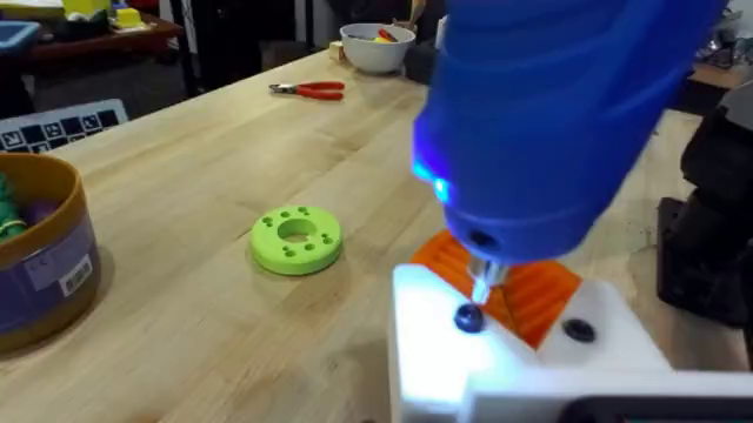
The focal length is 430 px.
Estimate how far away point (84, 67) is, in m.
3.33
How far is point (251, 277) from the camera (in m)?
0.39
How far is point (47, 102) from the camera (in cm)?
278.5
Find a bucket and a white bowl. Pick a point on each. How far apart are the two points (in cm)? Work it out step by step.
Bucket: at (34, 254), depth ≈ 28.3 cm
White bowl: at (377, 47), depth ≈ 81.2 cm
Difference across the image ≈ 41.5 cm
Depth difference = 81.2 − 28.3 = 52.9 cm
Total distance = √(difference across the image² + depth difference²) = √(41.5² + 52.9²) = 67.2 cm
